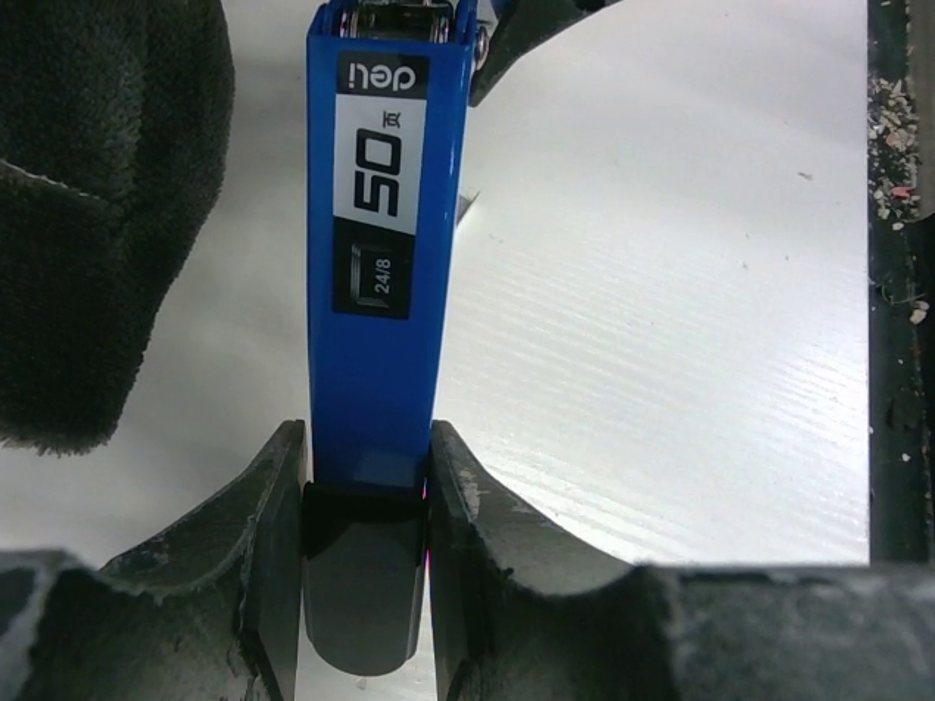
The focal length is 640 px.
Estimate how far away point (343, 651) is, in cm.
15.0
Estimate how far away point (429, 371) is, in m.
0.120
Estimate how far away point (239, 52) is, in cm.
24.1
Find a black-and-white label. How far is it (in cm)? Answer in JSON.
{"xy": [382, 80], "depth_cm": 9.6}
